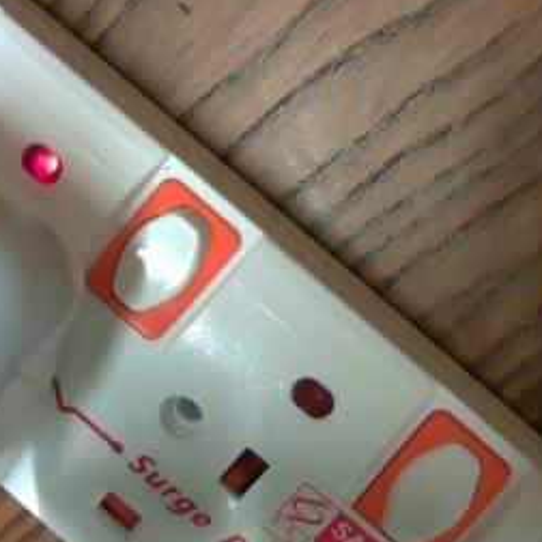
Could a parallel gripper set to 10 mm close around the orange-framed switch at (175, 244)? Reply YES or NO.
NO
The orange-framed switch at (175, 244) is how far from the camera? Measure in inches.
approximately 4.2 in
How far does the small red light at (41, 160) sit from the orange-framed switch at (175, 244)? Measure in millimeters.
approximately 24 mm
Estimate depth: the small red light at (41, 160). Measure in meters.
approximately 0.107 m
